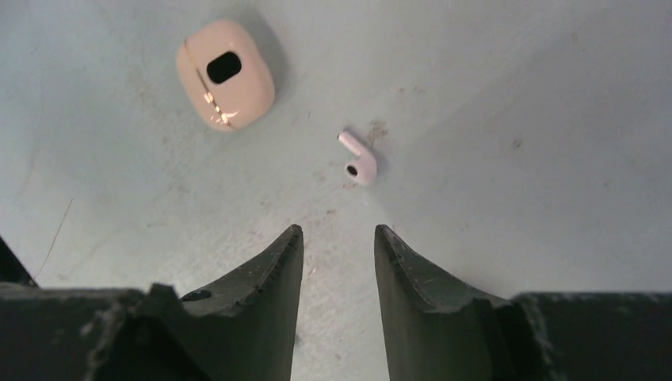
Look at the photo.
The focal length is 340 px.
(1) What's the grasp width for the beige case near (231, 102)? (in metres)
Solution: 0.043m.
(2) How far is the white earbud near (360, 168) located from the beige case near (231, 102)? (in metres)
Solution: 0.073m.
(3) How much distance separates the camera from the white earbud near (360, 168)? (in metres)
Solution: 0.174m.
